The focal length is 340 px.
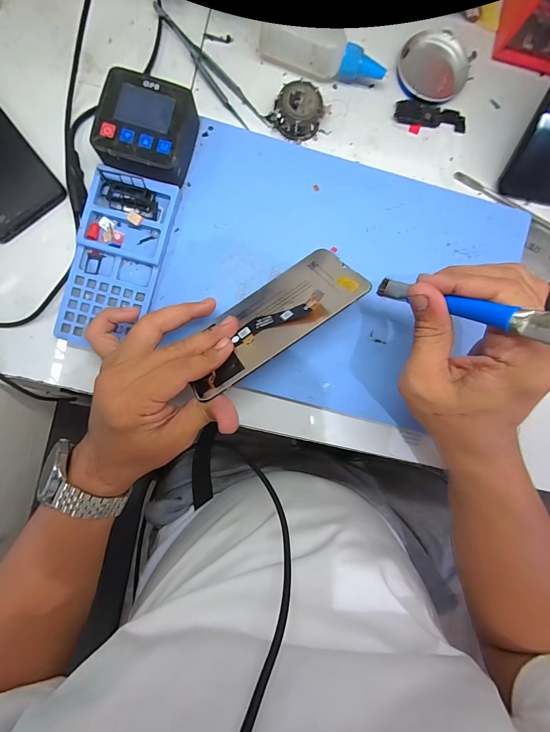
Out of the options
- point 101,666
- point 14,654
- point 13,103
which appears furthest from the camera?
point 13,103

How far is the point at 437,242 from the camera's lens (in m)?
0.311

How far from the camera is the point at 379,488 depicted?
47.7 cm

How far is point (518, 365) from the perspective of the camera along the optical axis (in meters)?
0.181

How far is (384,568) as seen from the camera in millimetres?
297

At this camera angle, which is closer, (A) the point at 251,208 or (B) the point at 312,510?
(A) the point at 251,208

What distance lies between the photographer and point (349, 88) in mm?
319

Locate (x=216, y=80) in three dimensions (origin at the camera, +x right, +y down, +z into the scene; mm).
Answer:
(-53, -259, 308)

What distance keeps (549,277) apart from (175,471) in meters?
0.471

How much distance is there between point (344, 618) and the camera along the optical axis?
267 millimetres

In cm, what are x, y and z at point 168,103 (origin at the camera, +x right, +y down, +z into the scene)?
(-8.5, -20.9, 27.1)

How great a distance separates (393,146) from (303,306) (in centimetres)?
19.0

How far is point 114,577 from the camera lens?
39.1cm

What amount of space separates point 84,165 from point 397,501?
1.696 feet

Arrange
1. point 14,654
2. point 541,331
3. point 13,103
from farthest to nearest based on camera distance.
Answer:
point 13,103 → point 14,654 → point 541,331

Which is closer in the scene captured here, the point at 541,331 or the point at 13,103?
the point at 541,331

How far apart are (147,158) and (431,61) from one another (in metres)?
0.279

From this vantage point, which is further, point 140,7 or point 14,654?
point 140,7

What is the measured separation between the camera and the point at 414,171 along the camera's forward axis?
0.321m

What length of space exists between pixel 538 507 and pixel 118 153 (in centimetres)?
42.7

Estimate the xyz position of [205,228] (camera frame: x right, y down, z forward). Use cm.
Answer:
(-6.1, -12.1, 30.0)

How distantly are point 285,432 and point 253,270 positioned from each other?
147mm

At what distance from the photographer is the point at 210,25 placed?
0.312 metres
